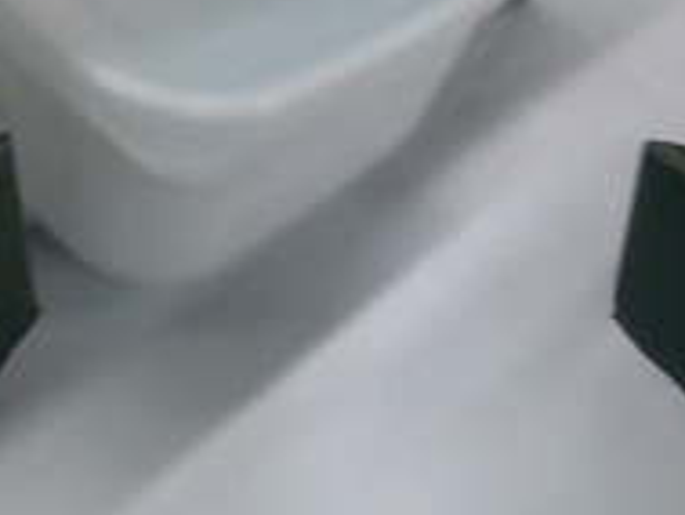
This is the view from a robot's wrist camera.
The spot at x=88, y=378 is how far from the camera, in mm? 178 mm.
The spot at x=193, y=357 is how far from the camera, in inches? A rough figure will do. The spot at x=193, y=357 sits about 7 in away.
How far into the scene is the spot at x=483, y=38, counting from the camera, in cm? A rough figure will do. I'd say 30 cm.
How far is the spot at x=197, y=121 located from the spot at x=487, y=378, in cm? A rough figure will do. Best guess: 12 cm.
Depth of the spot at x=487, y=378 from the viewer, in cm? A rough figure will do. That's 21 cm.
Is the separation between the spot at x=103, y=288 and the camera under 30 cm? yes
